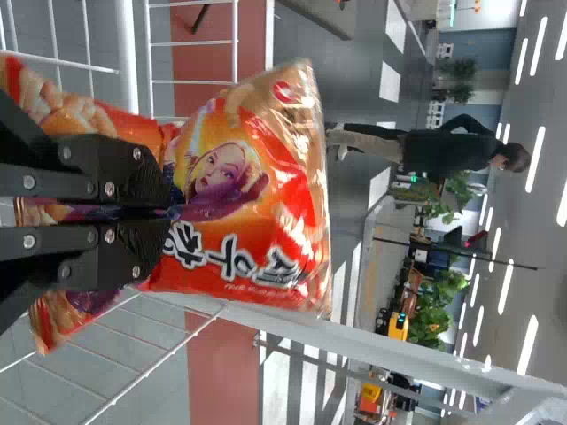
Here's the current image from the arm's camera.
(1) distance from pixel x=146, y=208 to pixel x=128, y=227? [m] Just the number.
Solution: 0.019
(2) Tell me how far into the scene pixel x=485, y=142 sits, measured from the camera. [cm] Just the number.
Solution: 264.7
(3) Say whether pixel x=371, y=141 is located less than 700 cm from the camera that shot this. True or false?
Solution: True.
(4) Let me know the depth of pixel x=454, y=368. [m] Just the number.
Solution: 0.204
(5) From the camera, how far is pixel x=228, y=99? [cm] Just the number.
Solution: 18.3
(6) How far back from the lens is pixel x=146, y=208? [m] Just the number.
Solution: 0.155
